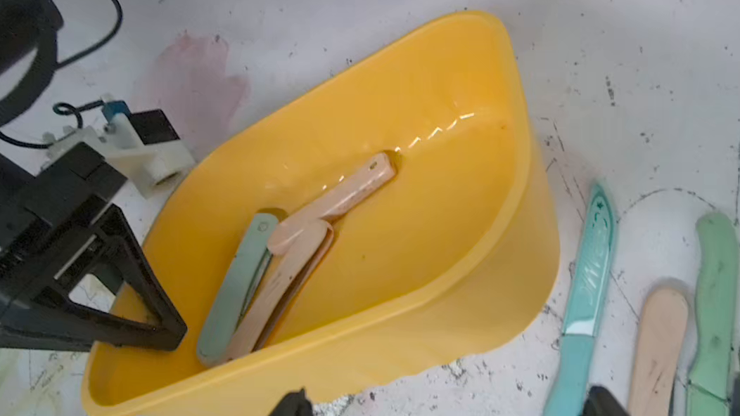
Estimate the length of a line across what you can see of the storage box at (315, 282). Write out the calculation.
Real size ~ 17.0 cm
Opposite edges: (262, 118), (352, 394)
Apparent size = sqrt((352 - 262)**2 + (394 - 118)**2) = 290 px
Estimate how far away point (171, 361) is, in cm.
26.6
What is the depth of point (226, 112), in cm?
38.5
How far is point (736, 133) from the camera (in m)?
0.280
